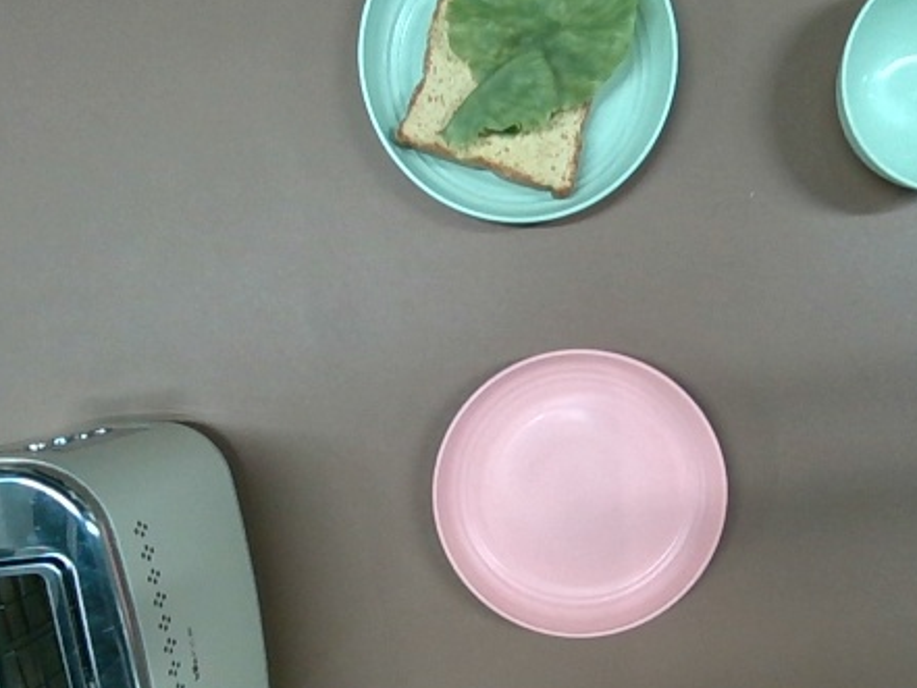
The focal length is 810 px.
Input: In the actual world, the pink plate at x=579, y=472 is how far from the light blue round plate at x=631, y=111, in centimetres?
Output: 24 centimetres.
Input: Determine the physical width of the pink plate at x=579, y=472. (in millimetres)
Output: 198 millimetres.
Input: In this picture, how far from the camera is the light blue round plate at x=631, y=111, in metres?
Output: 0.51 metres.
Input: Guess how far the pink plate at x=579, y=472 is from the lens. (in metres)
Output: 0.56 metres.
